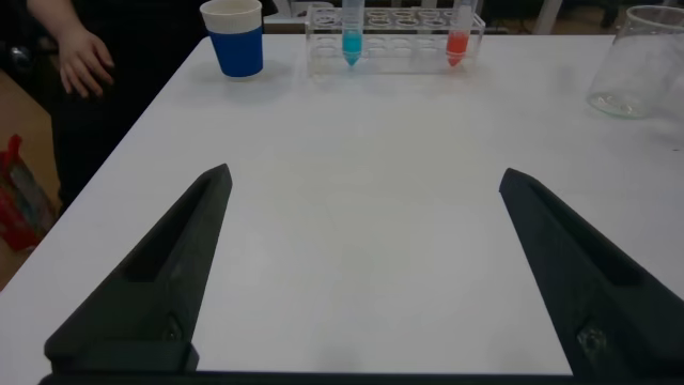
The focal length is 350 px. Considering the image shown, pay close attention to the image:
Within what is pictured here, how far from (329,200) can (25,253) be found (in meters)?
1.29

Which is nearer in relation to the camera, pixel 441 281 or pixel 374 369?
pixel 374 369

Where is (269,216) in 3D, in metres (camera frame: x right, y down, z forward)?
(-0.057, 0.022, 0.301)

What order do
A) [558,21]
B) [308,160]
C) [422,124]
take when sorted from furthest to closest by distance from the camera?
[558,21]
[422,124]
[308,160]

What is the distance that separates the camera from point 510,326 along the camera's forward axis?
9.04 inches

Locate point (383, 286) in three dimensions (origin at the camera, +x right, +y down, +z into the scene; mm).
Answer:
(34, 69, 252)

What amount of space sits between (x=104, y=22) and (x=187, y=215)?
3.054 feet

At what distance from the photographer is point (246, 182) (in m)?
0.33

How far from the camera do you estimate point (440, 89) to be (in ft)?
1.53

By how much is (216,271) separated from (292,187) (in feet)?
0.34

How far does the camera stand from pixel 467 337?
0.23m

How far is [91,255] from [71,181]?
61.0cm

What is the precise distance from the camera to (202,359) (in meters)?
0.21

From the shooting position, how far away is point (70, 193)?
0.75m

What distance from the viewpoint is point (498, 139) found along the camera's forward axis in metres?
0.38

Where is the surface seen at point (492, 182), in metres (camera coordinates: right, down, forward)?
(0.151, -0.009, 0.333)

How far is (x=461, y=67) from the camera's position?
1.680ft

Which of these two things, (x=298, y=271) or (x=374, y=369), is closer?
(x=374, y=369)

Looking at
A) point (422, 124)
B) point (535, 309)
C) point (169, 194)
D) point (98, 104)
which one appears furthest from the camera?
point (98, 104)

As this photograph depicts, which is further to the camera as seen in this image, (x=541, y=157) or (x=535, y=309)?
(x=541, y=157)

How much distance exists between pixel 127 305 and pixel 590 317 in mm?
106

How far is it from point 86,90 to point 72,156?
146mm

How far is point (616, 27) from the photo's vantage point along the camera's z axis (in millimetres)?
2710
